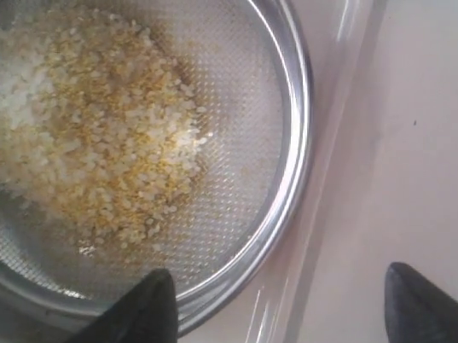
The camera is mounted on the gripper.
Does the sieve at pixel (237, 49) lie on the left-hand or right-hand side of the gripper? left
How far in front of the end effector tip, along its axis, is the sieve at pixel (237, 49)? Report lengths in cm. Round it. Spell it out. twelve centimetres
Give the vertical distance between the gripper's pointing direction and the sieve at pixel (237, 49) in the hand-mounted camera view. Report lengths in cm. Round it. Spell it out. seven centimetres up
